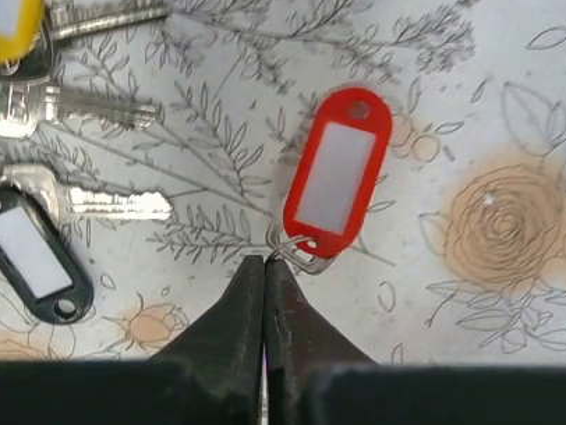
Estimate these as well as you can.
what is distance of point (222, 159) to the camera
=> 0.161 meters.
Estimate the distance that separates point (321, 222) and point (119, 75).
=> 0.072 meters.
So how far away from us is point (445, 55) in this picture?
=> 0.156 meters.
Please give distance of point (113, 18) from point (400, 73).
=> 0.082 meters.
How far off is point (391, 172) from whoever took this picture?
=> 0.166 meters.
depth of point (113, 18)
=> 0.147 meters.
